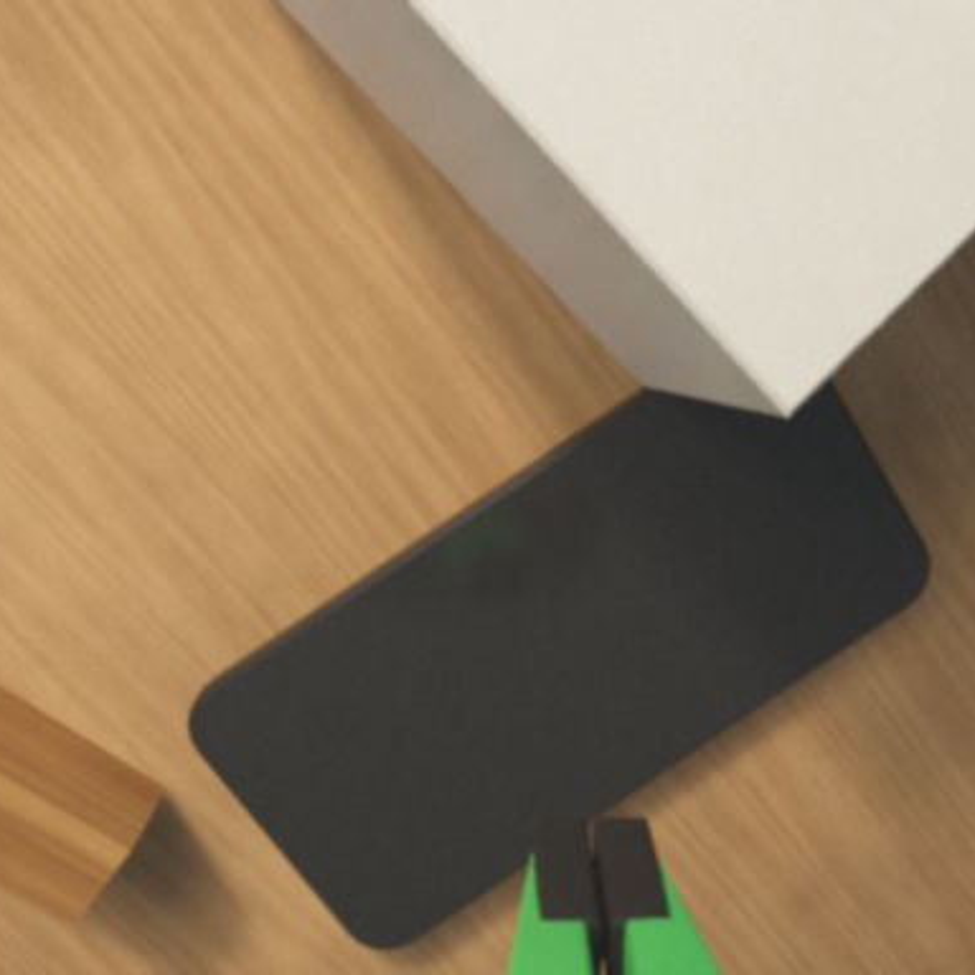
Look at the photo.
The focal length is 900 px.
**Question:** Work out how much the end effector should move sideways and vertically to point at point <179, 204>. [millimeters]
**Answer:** Left by 73 mm, up by 90 mm

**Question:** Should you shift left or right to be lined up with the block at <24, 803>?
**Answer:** Left

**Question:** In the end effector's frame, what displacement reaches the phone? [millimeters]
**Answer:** Left by 1 mm, up by 1 mm, forward by 69 mm

